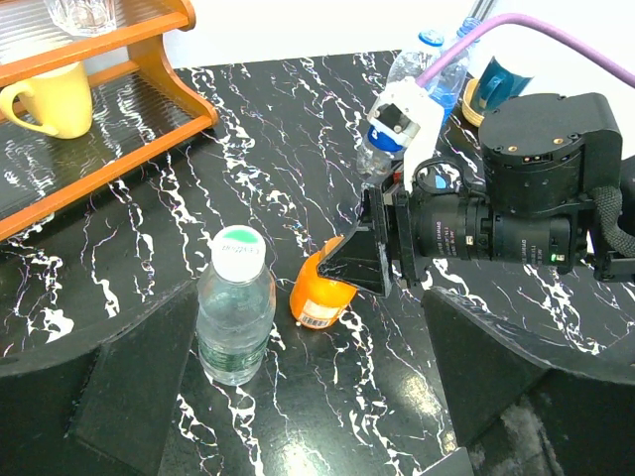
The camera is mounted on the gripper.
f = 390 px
The cap located at (239,248) within 200 mm of the fingers' ends? (yes/no)
yes
From the jaws, how far left or right is the orange bottle located at (318,301)? Answer in mm. Number only. Count right as positive.
+1
Teleop check — nudging the hand 70 mm forward, would it still be short of the orange bottle located at (318,301)? (yes/no)
yes
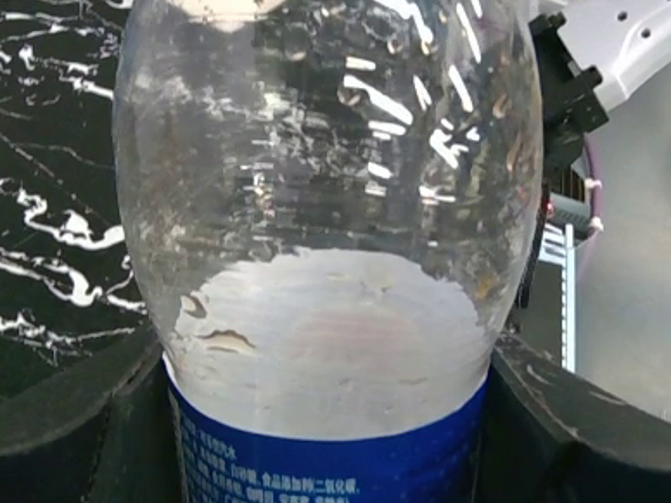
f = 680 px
The bottle located at (327,94) within 50 mm of the fingers' ends? (yes/no)
no
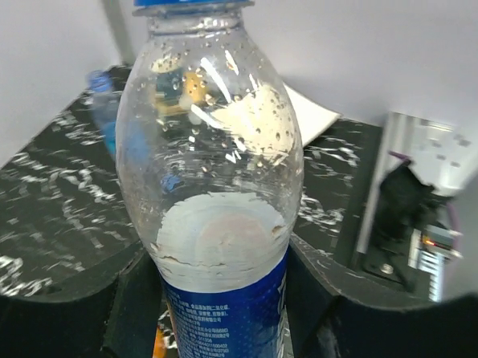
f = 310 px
The bottle located at (206,99) within 200 mm of the fingers' ends? (yes/no)
yes
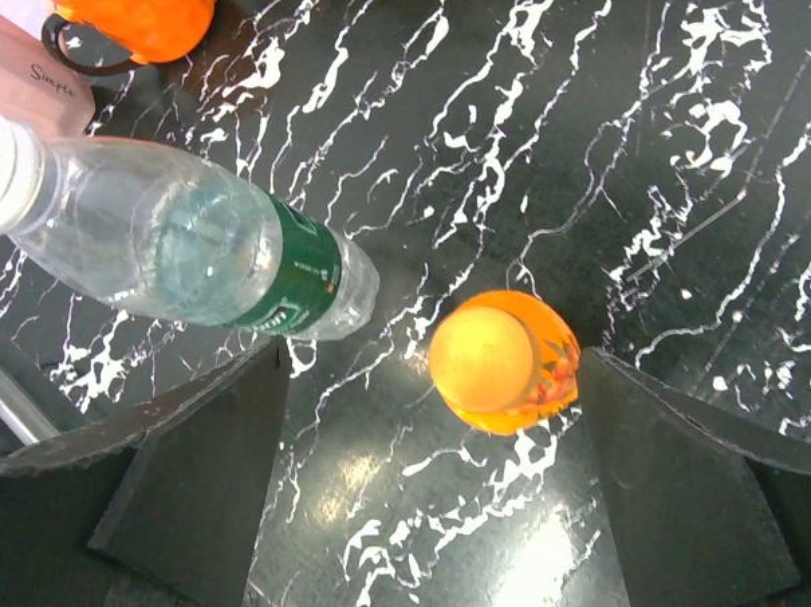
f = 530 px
The orange bottle located at (504,355) within 30 mm of the fingers' ends? (yes/no)
no
